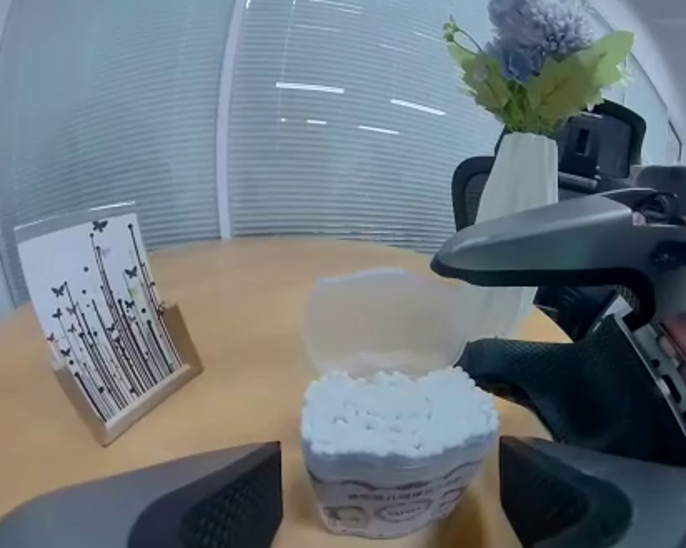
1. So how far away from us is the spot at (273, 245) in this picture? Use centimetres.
74.4 cm
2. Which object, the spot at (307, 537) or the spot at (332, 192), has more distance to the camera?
the spot at (332, 192)
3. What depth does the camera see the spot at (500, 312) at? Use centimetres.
18.5 cm
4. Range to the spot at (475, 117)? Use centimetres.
90.3 cm
